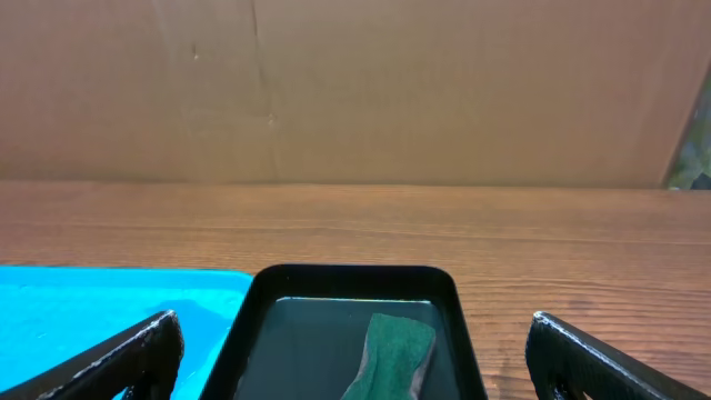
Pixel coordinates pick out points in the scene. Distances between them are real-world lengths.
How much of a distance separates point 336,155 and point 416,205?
16.2cm

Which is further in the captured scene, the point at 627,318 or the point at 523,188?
the point at 523,188

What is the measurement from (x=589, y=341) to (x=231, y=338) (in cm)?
27.0

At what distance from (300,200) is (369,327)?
0.32m

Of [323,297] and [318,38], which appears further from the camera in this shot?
[318,38]

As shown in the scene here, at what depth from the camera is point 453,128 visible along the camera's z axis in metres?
0.58

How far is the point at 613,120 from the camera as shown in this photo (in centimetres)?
55.9

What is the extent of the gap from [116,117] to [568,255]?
2.374 ft

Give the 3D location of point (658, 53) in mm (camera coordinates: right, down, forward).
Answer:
(437, -207, 510)

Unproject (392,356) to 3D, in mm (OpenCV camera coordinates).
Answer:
(31, 121, 276)

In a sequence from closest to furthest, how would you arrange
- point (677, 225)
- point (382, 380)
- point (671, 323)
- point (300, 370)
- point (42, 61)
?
1. point (382, 380)
2. point (300, 370)
3. point (671, 323)
4. point (677, 225)
5. point (42, 61)

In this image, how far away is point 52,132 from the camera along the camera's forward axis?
0.64 metres

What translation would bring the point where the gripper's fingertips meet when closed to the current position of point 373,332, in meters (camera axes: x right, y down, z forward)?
(0.018, 0.076, 0.203)

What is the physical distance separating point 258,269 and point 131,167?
40.4cm

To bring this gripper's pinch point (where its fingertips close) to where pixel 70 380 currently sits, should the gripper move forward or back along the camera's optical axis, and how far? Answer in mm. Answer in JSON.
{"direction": "back", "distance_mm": 34}

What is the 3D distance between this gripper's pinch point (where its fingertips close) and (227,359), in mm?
226

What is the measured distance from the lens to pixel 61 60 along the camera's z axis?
0.57 m

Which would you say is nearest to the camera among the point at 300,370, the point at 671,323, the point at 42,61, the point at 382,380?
the point at 382,380

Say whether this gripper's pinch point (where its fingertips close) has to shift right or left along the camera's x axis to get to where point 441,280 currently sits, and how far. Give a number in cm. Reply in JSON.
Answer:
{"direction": "right", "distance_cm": 8.5}

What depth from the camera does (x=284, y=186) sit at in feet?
2.11

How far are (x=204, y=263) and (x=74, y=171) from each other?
43.9 cm

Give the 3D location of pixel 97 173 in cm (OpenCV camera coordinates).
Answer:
(-48.2, -4.7, 67.4)

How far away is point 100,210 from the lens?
57.2 centimetres

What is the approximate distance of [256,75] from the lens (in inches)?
22.15

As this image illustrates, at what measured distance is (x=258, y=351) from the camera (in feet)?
1.02

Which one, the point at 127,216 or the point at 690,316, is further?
the point at 127,216

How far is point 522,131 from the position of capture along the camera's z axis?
577mm
